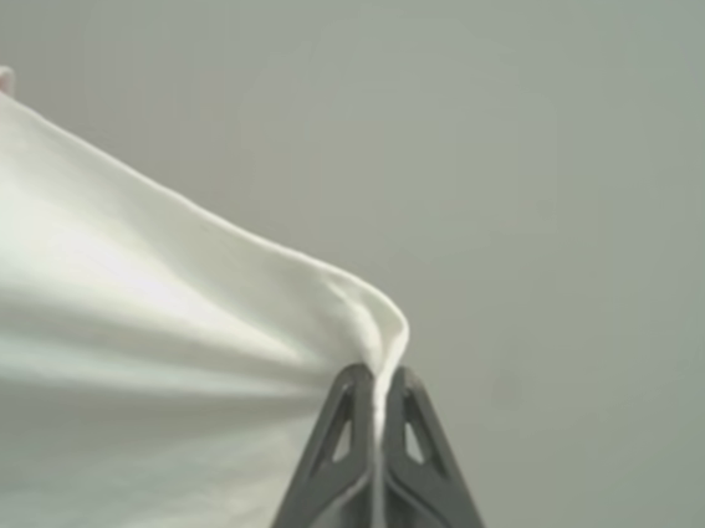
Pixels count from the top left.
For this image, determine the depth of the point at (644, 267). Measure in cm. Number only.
32.1

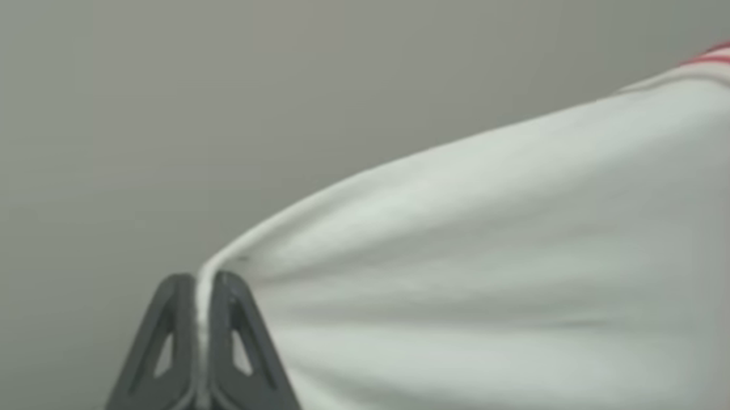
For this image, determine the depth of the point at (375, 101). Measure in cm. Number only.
64.2

